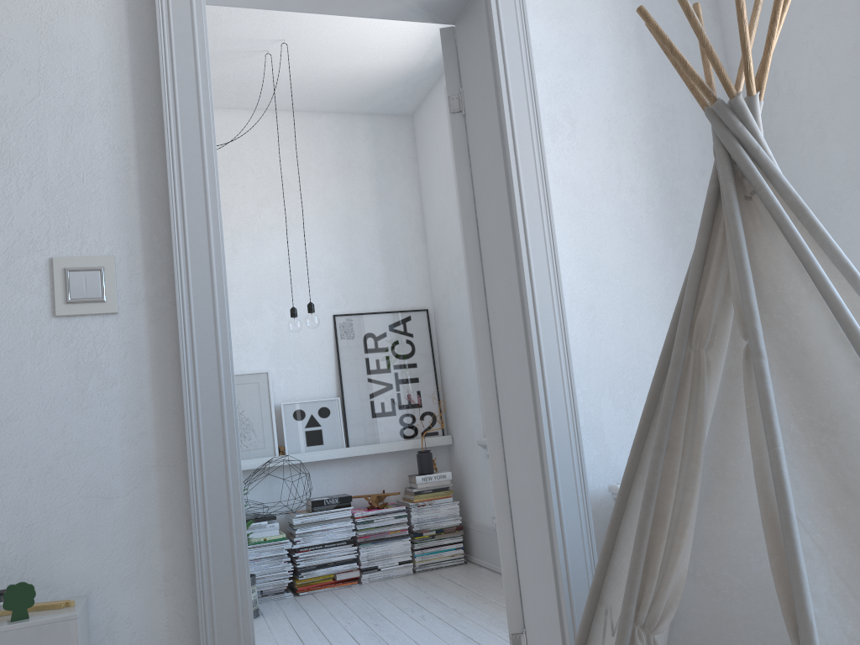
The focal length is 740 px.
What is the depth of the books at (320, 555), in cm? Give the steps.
Endpoints: (292, 560), (357, 549)
Actual size: about 37.5 cm
Size in the image = sqrt((357 - 292)^2 + (560 - 549)^2) = 66 px
Distance from the camera = focal length * actual size / size in the image = 740 * 37.5 / 66 = 420.5 cm
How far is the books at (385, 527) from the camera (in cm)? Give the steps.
Endpoints: (356, 529), (408, 526)
Actual size: about 30.8 cm
Size in the image = sqrt((408 - 356)^2 + (529 - 526)^2) = 52 px
Distance from the camera = focal length * actual size / size in the image = 740 * 30.8 / 52 = 438.3 cm
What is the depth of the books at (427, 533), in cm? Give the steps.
Endpoints: (410, 536), (444, 532)
Actual size: about 20.2 cm
Size in the image = sqrt((444 - 410)^2 + (536 - 532)^2) = 34 px
Distance from the camera = focal length * actual size / size in the image = 740 * 20.2 / 34 = 439.6 cm
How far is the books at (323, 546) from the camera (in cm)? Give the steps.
Endpoints: (291, 549), (355, 540)
Actual size: about 36.4 cm
Size in the image = sqrt((355 - 291)^2 + (549 - 540)^2) = 65 px
Distance from the camera = focal length * actual size / size in the image = 740 * 36.4 / 65 = 414.4 cm
